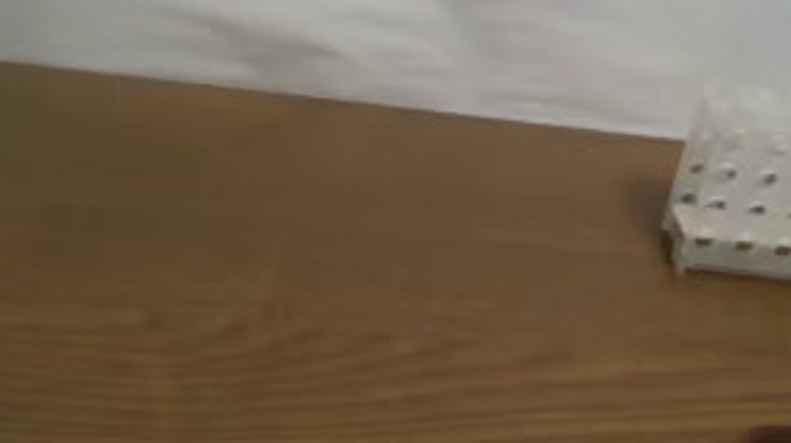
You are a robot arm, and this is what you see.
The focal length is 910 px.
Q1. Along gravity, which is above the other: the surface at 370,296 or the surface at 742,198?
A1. the surface at 742,198

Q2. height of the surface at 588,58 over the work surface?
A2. around 5.2 cm

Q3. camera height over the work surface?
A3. around 25.3 cm

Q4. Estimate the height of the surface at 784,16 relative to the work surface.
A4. around 9.9 cm

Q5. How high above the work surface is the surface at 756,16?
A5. around 9.6 cm

